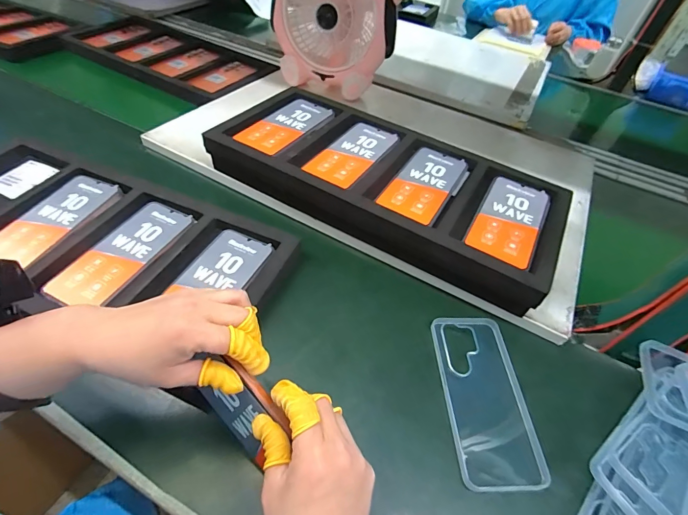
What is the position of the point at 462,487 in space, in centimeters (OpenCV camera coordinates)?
(10.7, 20.8, 32.3)

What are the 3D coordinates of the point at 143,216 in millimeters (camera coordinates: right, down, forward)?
(-268, -55, 480)

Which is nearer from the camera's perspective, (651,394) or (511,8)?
(651,394)

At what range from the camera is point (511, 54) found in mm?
1103

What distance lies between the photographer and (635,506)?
306 mm

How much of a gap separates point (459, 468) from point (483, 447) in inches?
1.30

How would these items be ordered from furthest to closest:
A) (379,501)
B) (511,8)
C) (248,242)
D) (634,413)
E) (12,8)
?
1. (511,8)
2. (12,8)
3. (248,242)
4. (634,413)
5. (379,501)

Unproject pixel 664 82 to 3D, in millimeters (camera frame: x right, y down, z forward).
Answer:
(867, -474, 970)

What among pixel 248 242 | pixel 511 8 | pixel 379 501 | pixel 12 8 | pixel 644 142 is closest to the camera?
pixel 379 501

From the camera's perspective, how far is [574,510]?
0.317 m

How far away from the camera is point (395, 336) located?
415mm

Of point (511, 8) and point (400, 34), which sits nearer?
point (400, 34)

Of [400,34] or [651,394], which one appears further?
[400,34]

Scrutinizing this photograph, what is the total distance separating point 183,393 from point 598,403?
432mm

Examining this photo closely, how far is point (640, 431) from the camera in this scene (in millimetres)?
345

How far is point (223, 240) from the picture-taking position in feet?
1.521

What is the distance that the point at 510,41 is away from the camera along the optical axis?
3.882ft

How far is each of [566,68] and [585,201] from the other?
0.844 m

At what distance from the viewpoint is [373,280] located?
0.462 m

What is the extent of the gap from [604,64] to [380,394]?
119.2 cm

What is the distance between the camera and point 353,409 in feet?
1.185

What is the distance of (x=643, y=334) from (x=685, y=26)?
1.915m

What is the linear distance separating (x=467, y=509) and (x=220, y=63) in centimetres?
95.0
